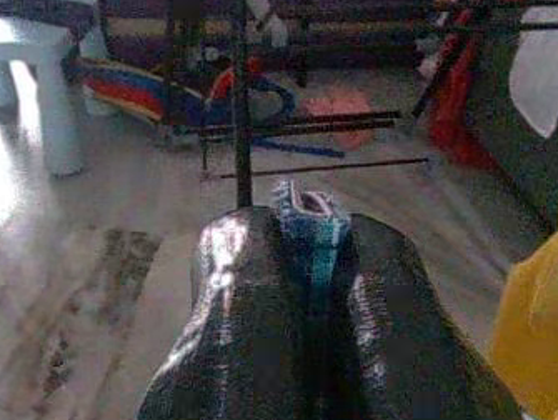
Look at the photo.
Say the depth of the point at <232, 280>. (Unit: m) Round it. Answer: 0.07 meters
Checking: how far is the point at <14, 30> from the point at <232, 280>? (Unit: m) Round it. Answer: 1.22 meters
closest to cam between the point at <477, 370> and the point at <17, 315>? Answer: The point at <477, 370>
Between the point at <375, 357> and the point at <189, 7>, which is at greater depth? Answer: The point at <189, 7>
The point at <14, 30> is how far from the camera? (Unit: m) Round it. Answer: 1.16 meters
The point at <405, 244> — depth? (Unit: m) Round it. Answer: 0.09 meters
In the actual world, the point at <375, 357> is how far from the point at <477, 370>? (Unit: m) Round it. Answer: 0.01 meters
Taking depth into account, what's the distance between the point at <17, 315> and the point at <189, 7>? (Unit: m) Round it. Answer: 0.55 meters
